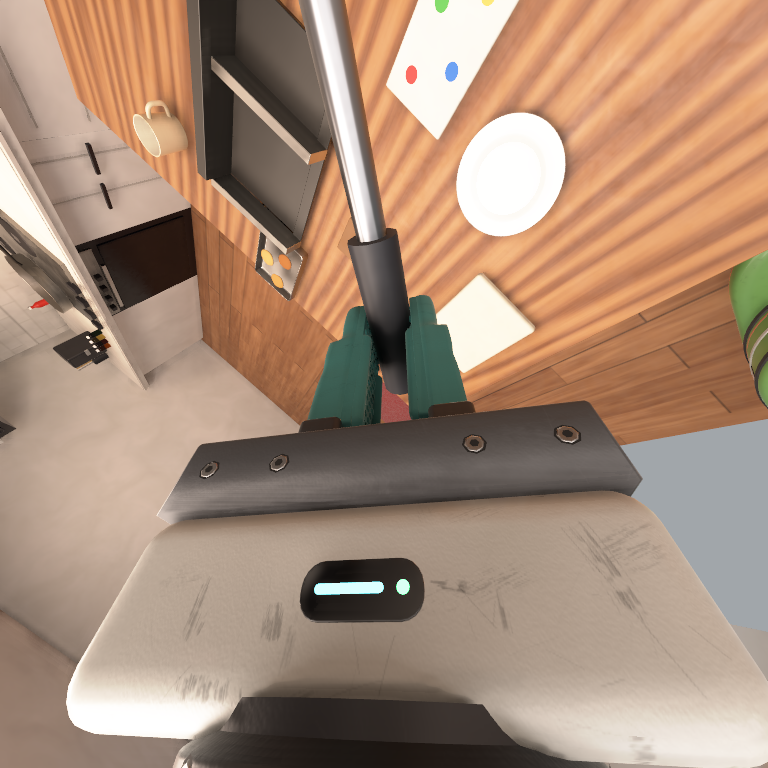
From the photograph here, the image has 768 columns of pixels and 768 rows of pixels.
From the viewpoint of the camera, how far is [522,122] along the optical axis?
0.460 meters

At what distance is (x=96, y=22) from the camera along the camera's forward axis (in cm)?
75.7

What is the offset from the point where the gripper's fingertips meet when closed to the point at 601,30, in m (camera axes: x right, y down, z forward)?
(0.271, -0.419, 0.226)

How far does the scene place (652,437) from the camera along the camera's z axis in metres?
1.530

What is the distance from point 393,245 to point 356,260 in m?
0.015

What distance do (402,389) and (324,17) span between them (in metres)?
0.125

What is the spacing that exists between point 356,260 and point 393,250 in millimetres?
14

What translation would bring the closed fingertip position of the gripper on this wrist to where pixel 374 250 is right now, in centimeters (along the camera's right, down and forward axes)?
(-0.8, -1.9, -4.3)

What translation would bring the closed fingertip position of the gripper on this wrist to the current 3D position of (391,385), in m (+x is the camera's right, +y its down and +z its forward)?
(-0.001, 0.030, 0.002)

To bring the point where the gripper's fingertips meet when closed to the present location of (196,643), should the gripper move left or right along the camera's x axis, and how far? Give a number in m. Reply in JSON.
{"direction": "left", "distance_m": 0.032}

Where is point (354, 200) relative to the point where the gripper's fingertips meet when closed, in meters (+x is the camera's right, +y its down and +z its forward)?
(-0.015, -0.033, -0.049)

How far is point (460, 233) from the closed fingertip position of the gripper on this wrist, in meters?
0.577

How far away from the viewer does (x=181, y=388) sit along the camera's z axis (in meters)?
3.695

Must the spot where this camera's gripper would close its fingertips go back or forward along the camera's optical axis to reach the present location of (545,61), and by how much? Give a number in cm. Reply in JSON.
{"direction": "forward", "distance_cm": 26.6}

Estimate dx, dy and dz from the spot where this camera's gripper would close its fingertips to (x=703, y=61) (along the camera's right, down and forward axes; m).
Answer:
(0.376, -0.355, 0.203)

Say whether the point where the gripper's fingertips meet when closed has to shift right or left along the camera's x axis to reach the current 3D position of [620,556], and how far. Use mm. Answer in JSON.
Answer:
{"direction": "right", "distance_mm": 28}

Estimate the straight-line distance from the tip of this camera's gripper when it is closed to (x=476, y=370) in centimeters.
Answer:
74.0

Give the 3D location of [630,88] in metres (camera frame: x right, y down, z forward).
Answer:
(0.327, -0.392, 0.394)

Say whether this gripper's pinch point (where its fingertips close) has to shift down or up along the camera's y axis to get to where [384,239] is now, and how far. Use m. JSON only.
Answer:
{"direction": "up", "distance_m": 0.023}

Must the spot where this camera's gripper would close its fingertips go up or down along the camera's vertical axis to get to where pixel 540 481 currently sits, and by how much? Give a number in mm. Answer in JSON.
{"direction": "down", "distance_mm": 47}
